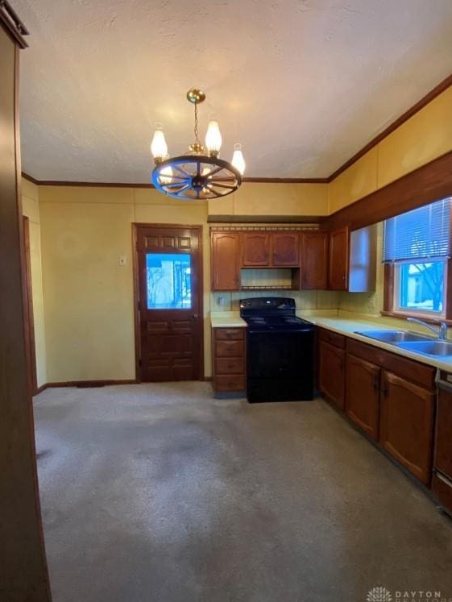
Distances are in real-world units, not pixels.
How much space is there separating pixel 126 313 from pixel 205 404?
1.59m

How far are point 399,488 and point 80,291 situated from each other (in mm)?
3813

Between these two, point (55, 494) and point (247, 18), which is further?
point (55, 494)

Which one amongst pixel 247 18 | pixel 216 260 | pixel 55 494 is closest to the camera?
pixel 247 18

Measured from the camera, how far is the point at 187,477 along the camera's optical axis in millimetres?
1974

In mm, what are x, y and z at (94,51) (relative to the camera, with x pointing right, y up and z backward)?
(-727, 1379, -1511)

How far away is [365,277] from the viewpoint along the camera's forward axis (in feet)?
10.2

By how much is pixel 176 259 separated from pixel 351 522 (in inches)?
123

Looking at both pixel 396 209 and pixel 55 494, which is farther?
pixel 396 209

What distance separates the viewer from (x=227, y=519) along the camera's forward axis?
1.62 metres

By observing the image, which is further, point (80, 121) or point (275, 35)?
point (80, 121)

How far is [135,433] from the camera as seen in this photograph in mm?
2552

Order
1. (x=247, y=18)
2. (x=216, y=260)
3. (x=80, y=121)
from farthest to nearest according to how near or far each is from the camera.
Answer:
(x=216, y=260)
(x=80, y=121)
(x=247, y=18)

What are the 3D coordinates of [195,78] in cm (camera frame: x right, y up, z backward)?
(-19, 137, -168)

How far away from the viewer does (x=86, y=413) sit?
2.95m

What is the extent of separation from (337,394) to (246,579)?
6.07ft

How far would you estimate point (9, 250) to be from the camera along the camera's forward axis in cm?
92

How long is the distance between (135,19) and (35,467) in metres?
2.04

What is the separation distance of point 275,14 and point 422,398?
226 cm

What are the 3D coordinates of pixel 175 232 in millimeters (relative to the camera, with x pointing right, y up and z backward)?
(-677, 917, -3664)

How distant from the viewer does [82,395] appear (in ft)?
11.2

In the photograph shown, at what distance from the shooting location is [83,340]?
12.0 feet

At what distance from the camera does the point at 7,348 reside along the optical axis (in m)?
0.91
